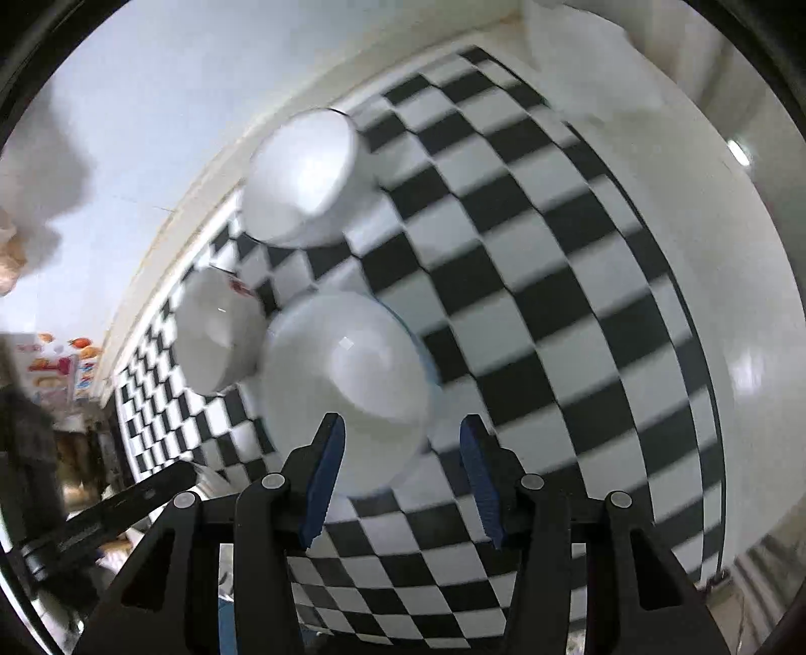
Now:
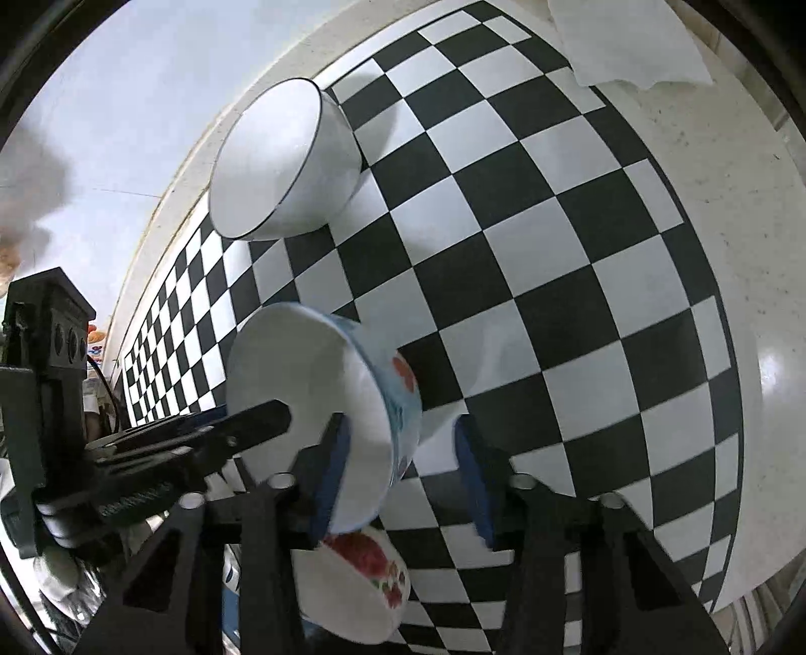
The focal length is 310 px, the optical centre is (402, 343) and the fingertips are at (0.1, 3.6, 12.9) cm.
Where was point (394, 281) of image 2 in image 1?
[406, 280]
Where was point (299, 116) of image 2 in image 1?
[330, 140]
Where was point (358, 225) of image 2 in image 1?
[373, 235]
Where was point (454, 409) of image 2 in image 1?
[462, 381]
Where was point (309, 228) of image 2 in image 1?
[325, 239]
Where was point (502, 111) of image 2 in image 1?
[492, 141]
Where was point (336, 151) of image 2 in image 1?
[358, 172]
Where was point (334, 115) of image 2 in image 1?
[358, 141]
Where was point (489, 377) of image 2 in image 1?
[491, 353]
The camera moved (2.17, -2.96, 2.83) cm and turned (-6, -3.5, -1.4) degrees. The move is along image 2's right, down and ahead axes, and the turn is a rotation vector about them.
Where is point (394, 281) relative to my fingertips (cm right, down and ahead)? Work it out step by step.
Match in image 1: (406, 280)
Lens distortion: small
Without the rotation = (406, 280) rotated by (6, 3.5, 1.4) degrees = (427, 245)
Shift in y = 245 - 281 = -36 px
Pixels from centre = 245 - 343 = -98 px
Depth = (focal length * move down - pixels from centre * move ahead) / shift = (310 * (-2.96) - (-98) * 2.83) / (-36) = (-917.6 - (-277.34)) / (-36) = -640.26 / (-36) = 17.8 cm
Right of the camera = (x - centre x) * depth / focal length = (394 - 402) * 17.8 / 310 = -0.5 cm
Down from the camera = (y - centre y) * depth / focal length = (281 - 343) * 17.8 / 310 = -3.6 cm
Offset = (right, down, depth) - fingertips = (-0.5, -3.6, 17.8) - (0.1, 3.6, 12.9) = (-0.6, -7.2, 4.9) cm
Is that point where the fingertips would close? no
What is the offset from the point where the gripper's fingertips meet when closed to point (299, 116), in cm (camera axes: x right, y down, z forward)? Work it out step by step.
Match in image 1: (330, 140)
Lens distortion: too large to triangulate
Depth ~ 16.4 cm
Right of the camera ~ -7.1 cm
Down from the camera ~ -15.7 cm
Offset = (right, down, depth) - fingertips = (-7.1, -15.7, 16.4) - (0.1, 3.6, 12.9) = (-7.2, -19.3, 3.5) cm
Is that point where the fingertips would close? no
